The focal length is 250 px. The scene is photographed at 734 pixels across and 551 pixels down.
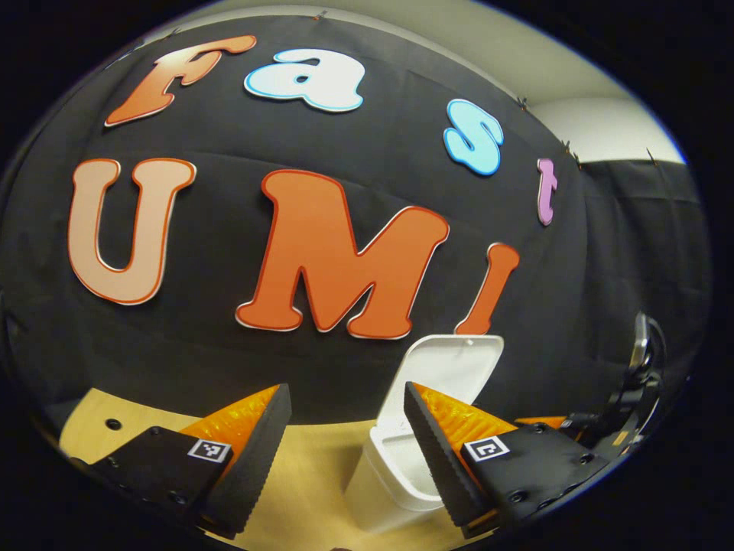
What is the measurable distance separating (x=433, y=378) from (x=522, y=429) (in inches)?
10.44

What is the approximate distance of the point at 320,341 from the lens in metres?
0.443

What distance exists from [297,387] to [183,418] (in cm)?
33.7

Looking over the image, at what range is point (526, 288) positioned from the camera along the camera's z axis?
67.1cm

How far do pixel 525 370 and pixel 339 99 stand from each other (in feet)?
3.763

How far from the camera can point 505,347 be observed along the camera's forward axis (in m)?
0.683

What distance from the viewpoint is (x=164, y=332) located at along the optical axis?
316mm

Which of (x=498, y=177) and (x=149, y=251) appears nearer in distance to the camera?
(x=149, y=251)

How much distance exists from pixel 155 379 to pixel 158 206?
0.397 metres

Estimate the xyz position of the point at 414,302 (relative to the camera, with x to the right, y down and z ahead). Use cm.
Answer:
(9.8, 6.3, 49.8)

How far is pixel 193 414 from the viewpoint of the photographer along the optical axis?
37.4 centimetres

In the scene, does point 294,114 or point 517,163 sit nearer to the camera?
point 294,114

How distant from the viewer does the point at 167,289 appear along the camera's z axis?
0.303 m

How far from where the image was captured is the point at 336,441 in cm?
50.4

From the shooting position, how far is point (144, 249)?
26.8 cm

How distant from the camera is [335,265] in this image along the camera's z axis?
0.404 metres

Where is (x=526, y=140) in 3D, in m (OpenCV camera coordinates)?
(0.570, -0.531, 0.591)

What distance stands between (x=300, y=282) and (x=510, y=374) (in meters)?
0.831

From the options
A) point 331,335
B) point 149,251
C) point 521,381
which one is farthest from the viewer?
point 521,381

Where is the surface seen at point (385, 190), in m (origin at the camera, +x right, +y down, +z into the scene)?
(0.036, -0.174, 0.415)

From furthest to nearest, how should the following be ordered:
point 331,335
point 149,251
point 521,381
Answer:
1. point 521,381
2. point 331,335
3. point 149,251

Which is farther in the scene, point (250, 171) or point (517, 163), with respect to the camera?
point (517, 163)

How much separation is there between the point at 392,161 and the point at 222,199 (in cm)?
30.6
